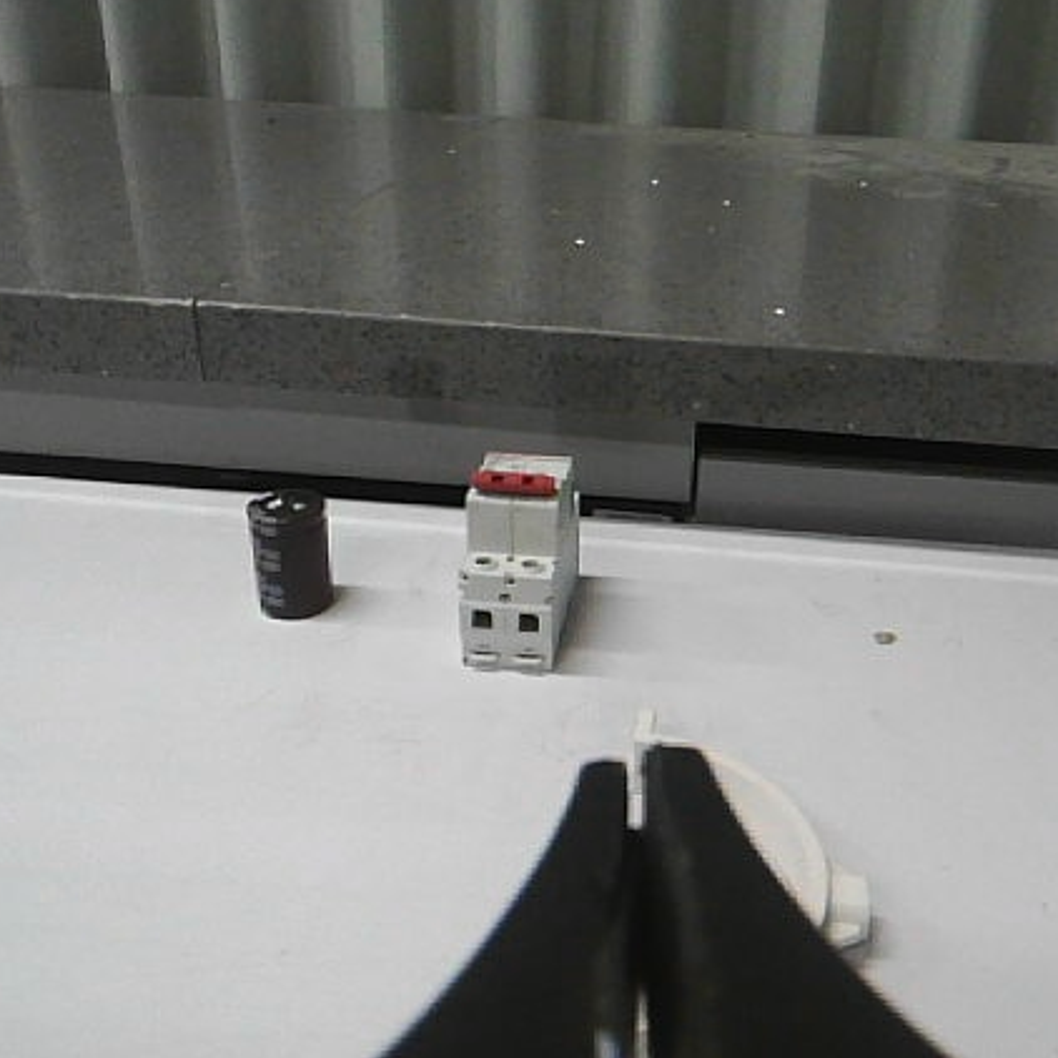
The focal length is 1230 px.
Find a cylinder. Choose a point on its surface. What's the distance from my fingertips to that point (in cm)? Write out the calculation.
Where the fingertips would meet: pixel (665, 851), depth ≈ 11.7 cm
Cylinder: pixel (287, 517), depth ≈ 49.2 cm
Forward = object depth - fingertip depth = 49.2 - 11.7 = 37.5 cm
Right of the fingertips ≈ -14.1 cm
Down from the fingertips ≈ -3.0 cm
Straight-line distance = sqrt(forward^2 + right^2 + down^2) = sqrt(37.5^2 + (-14.1)^2 + (-3.0)^2) = 40.2 cm
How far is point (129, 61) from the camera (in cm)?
115.5
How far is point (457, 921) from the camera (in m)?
0.363
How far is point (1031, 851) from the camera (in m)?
0.400
